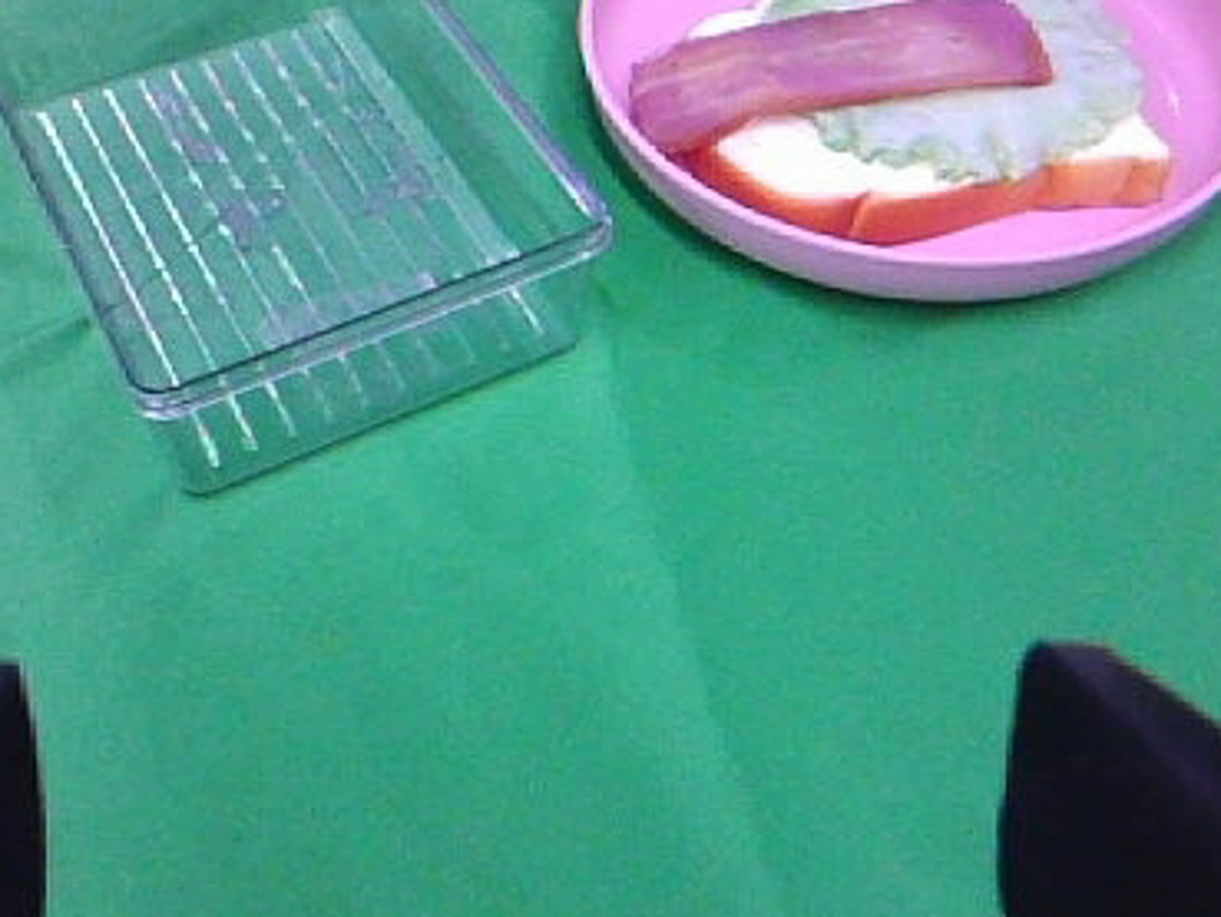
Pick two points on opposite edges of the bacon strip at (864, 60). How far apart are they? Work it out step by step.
Physical size ≈ 12.8 cm
Endpoints: (629, 106), (1035, 27)
Size in pixels = √((1035 - 629)² + (106 - 27)²) = 414 px
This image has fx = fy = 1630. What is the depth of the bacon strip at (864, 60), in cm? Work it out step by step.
Distance from the camera = focal length · physical size / size in pixels = 1630 · 12.8 / 414 = 50.4 cm
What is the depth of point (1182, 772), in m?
0.10
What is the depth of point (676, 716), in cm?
39.2
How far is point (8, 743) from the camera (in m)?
0.11
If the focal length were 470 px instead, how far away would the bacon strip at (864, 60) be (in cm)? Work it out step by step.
Distance from the camera = focal length · physical size / size in pixels = 470 · 12.8 / 414 = 14.5 cm
